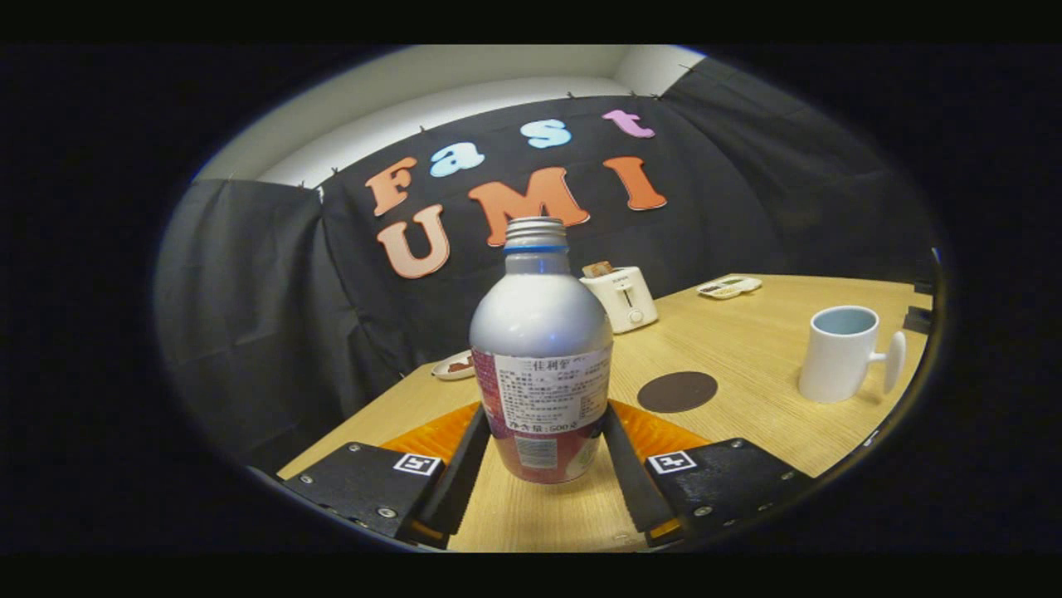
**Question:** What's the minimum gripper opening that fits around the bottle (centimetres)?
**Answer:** 5.9 centimetres.

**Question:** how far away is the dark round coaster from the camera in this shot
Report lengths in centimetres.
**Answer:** 27.2 centimetres.

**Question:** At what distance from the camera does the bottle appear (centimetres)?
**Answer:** 10.0 centimetres.

